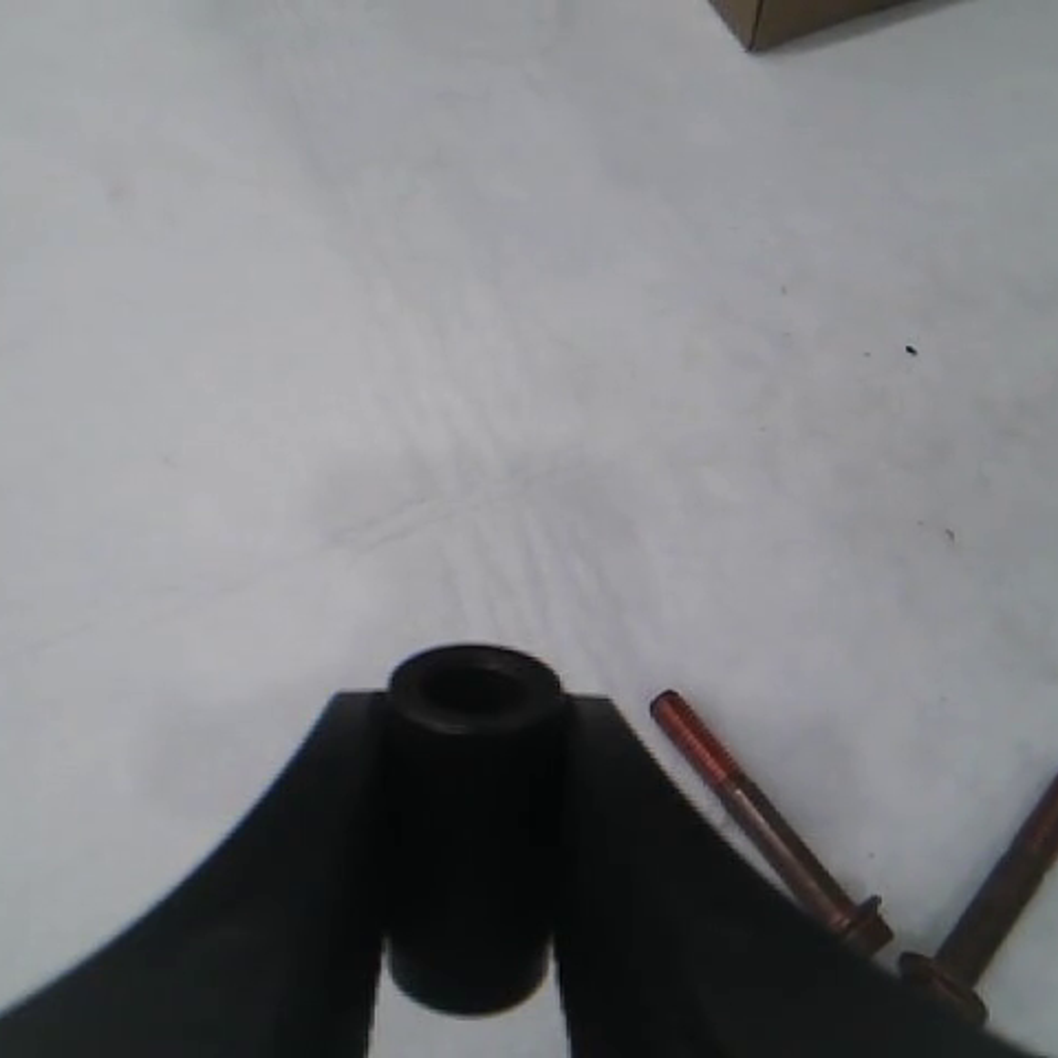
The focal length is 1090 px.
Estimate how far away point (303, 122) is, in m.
0.386
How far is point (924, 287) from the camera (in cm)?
34.4
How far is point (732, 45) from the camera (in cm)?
39.7
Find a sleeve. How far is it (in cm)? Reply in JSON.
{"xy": [470, 849], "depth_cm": 10.4}
